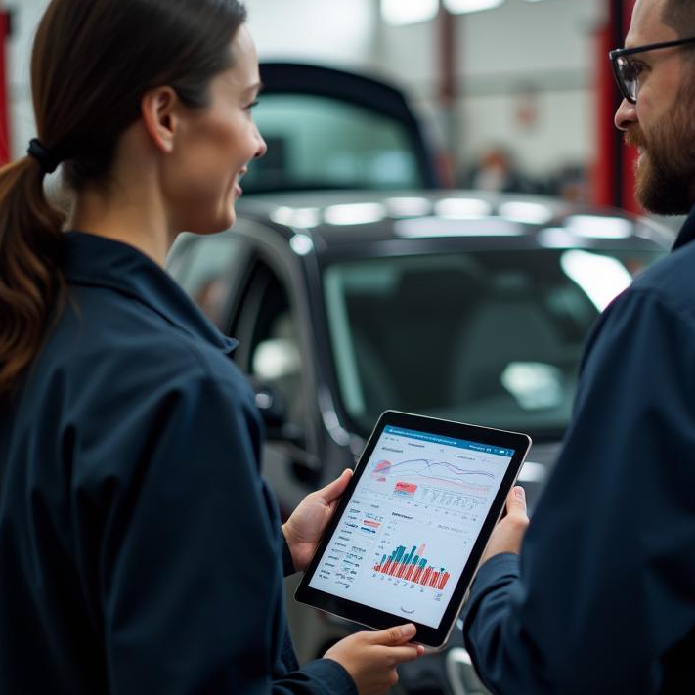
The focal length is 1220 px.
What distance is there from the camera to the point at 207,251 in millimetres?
4352

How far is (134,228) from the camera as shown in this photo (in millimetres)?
1259

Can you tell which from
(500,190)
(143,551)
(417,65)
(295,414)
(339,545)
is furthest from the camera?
(417,65)

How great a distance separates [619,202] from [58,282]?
5753 mm

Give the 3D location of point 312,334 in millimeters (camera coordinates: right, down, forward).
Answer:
(-94, -34, 3281)

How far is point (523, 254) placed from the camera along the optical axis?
3706 millimetres

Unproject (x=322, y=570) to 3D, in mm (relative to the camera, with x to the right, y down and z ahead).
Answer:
(-32, 284, 1549)

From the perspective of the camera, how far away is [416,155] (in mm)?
5351

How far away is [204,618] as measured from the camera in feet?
3.57

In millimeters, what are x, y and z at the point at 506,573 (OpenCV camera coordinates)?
(182, 258, 1383)

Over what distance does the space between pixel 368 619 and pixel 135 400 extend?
1.65 ft

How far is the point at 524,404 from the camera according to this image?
11.1ft

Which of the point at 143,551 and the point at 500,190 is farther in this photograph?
the point at 500,190

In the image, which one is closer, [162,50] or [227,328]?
[162,50]

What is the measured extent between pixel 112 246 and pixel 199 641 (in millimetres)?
400

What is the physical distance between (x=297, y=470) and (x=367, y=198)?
129 centimetres

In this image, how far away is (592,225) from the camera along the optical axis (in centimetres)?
389

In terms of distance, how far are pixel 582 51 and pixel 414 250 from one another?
13.0m

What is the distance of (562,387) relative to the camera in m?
3.43

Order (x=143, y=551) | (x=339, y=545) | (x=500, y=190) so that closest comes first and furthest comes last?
(x=143, y=551), (x=339, y=545), (x=500, y=190)

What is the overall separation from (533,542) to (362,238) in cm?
243

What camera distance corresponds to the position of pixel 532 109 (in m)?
16.2
